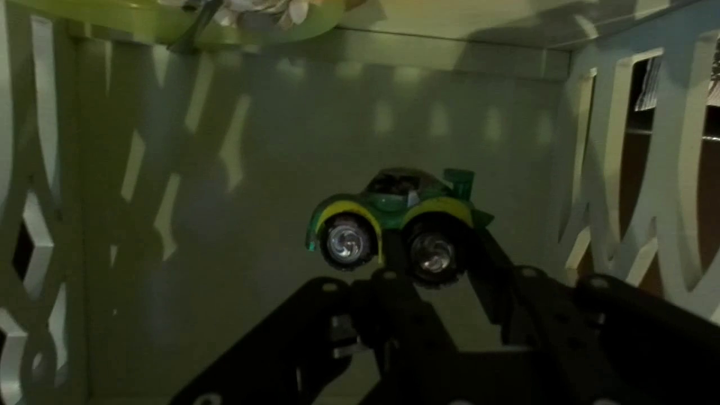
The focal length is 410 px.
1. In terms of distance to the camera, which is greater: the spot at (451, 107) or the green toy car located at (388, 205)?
the spot at (451, 107)
